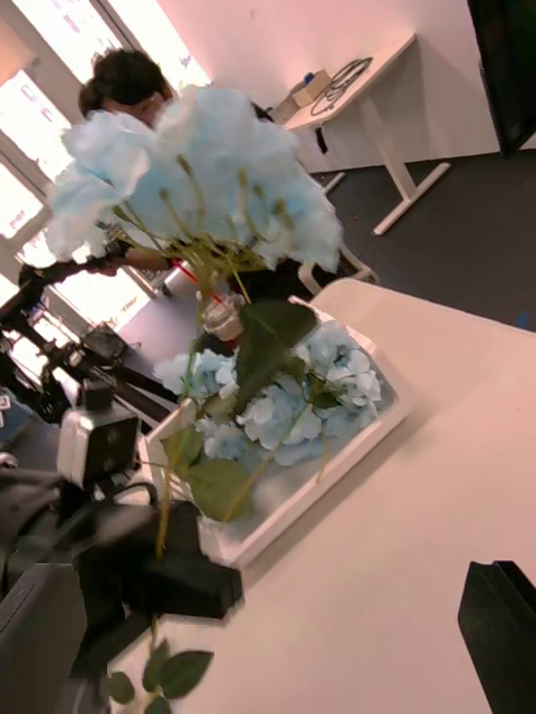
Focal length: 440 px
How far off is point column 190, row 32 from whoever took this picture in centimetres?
349.4 cm.
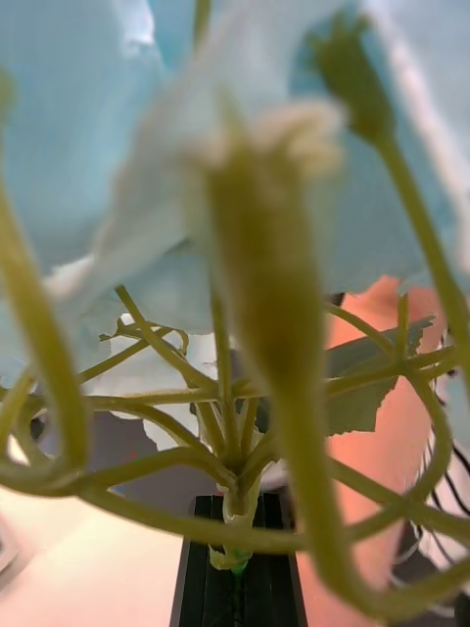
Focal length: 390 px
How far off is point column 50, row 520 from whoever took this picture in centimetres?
72.0 cm.
